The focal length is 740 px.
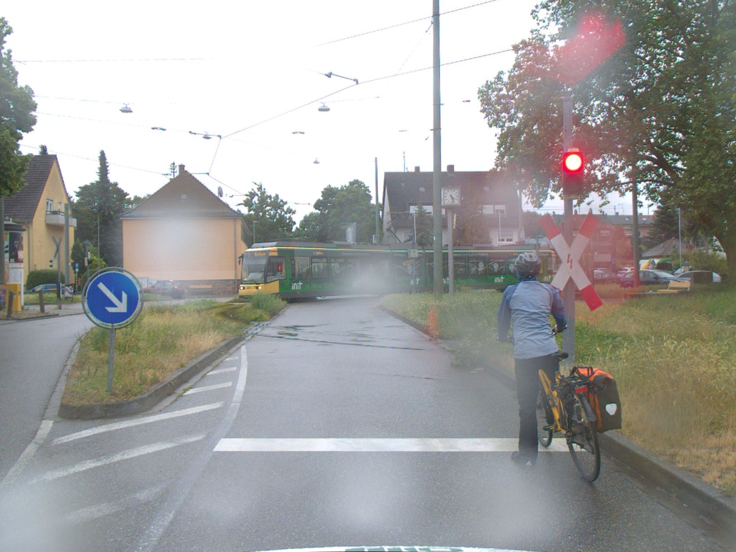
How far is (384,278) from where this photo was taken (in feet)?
162

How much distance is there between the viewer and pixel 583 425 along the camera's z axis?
6.05m

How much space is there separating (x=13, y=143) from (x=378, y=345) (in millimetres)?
18682

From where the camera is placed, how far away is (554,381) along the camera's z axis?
6.15 m

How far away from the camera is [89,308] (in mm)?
8548

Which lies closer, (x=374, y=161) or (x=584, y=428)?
(x=584, y=428)

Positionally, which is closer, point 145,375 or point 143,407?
point 143,407

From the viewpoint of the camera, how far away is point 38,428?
8096 millimetres

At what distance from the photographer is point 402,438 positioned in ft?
22.8

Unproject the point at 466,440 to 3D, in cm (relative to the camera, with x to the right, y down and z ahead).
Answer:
(89, 141, 671)

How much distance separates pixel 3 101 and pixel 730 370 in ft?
100

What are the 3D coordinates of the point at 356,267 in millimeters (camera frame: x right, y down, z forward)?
(-737, -485, 46793)

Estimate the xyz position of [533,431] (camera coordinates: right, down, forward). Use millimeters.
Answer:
(1327, 1192, 5973)

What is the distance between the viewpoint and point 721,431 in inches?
254

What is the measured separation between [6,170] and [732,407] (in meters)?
27.7

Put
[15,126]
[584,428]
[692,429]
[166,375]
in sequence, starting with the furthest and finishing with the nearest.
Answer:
[15,126], [166,375], [692,429], [584,428]

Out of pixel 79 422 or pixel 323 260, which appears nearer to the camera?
pixel 79 422

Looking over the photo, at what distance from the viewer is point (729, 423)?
21.6 ft

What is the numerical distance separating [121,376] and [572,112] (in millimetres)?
32087

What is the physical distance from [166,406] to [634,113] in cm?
3176

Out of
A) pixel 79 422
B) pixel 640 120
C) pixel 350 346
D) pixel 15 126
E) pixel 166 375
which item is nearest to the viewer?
pixel 79 422

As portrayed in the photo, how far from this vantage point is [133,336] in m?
12.8

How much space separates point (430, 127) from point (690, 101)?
1243 centimetres
